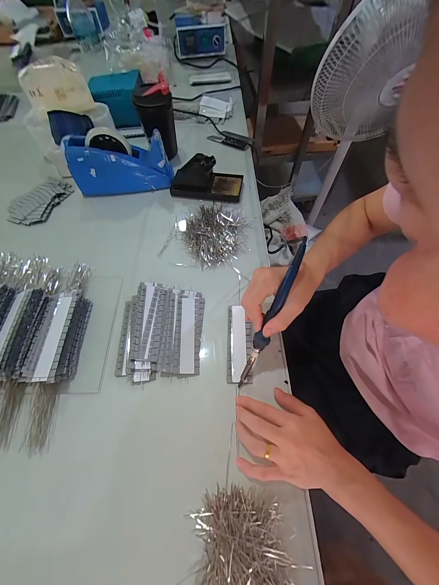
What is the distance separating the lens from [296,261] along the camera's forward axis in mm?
297

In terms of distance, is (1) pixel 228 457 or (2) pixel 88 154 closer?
(1) pixel 228 457

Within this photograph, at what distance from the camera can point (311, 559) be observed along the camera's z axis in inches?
10.48

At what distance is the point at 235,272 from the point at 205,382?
0.204 meters

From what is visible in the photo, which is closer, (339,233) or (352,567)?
(339,233)

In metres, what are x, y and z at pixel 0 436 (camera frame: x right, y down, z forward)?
(-0.303, 0.199, 0.329)

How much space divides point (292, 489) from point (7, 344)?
0.432 metres

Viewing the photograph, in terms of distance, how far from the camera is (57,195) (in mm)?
546

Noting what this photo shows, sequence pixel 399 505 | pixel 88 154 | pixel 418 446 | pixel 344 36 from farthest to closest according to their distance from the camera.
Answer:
1. pixel 344 36
2. pixel 88 154
3. pixel 418 446
4. pixel 399 505

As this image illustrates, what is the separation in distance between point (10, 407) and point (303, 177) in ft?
5.354

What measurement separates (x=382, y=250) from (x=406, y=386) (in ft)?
0.985

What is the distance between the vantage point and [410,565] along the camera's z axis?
0.244m

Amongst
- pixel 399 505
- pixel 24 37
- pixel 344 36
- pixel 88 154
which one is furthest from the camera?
pixel 24 37

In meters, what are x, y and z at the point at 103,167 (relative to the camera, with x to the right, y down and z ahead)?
(-0.247, -0.266, 0.505)

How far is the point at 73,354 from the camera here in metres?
0.374

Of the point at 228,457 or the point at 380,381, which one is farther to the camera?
the point at 380,381

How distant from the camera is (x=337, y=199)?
5.056 feet

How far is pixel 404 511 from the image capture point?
0.872 ft

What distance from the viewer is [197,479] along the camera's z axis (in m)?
0.303

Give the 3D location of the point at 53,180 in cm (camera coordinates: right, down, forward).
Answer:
(-40.0, -26.9, 57.4)

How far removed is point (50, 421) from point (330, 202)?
171.9 centimetres

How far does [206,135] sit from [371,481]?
2.642ft

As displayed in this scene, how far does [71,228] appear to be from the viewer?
0.522 m
